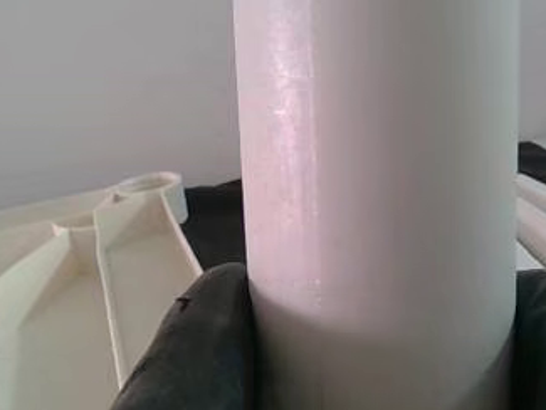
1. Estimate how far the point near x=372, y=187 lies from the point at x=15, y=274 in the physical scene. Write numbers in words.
Fifteen inches
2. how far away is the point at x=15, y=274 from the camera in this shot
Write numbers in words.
Sixteen inches
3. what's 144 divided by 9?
16
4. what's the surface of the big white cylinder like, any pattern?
plain, smooth and slightly glossy
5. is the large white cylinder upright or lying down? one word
upright
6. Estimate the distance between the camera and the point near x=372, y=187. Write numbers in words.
Three inches
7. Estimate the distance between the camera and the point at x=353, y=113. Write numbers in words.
Three inches
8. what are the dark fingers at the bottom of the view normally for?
They're gripper fingers, used for grasping and holding objects.
